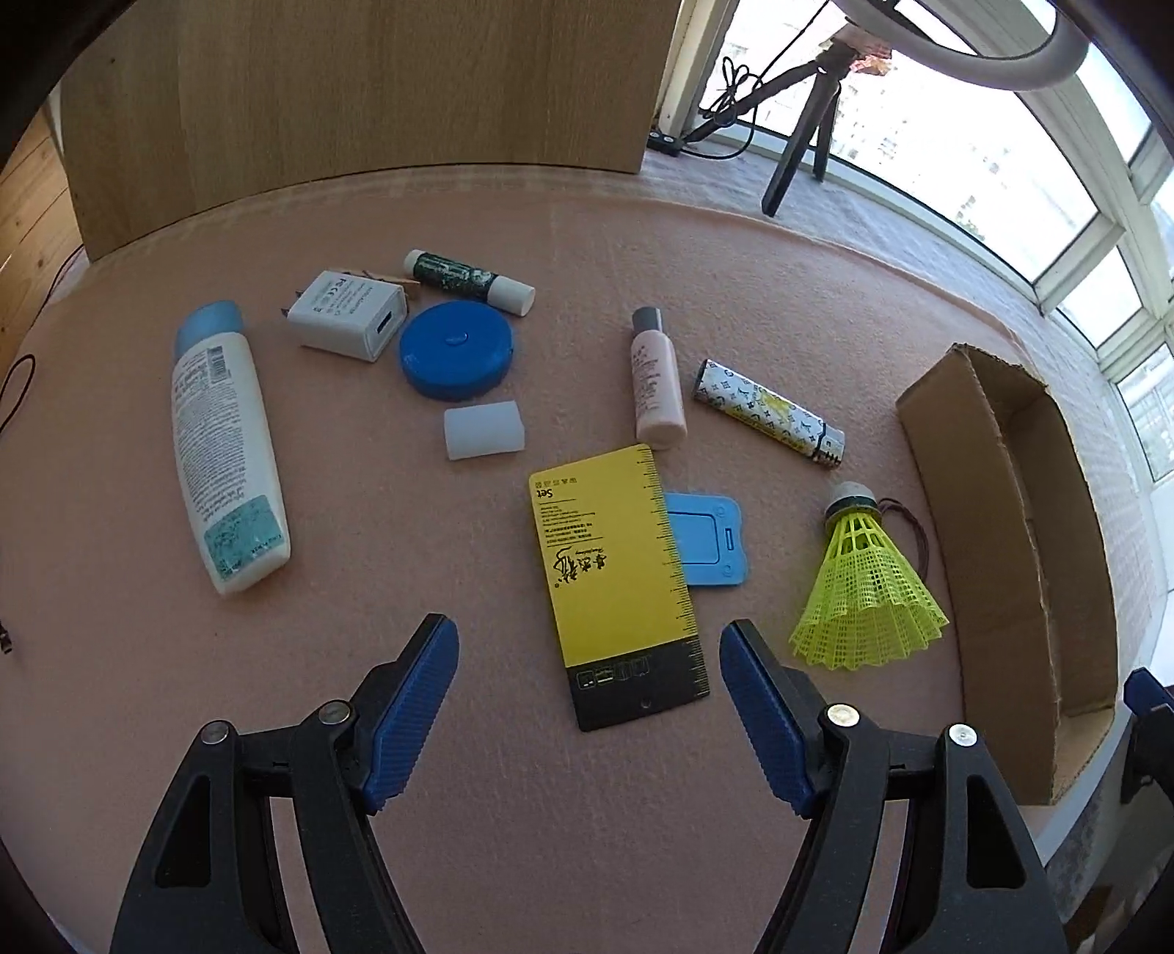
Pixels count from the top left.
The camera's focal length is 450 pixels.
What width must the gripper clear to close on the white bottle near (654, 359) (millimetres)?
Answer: 19mm
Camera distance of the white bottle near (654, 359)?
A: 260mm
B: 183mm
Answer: B
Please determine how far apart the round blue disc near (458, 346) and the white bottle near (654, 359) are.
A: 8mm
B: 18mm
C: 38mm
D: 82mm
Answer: D
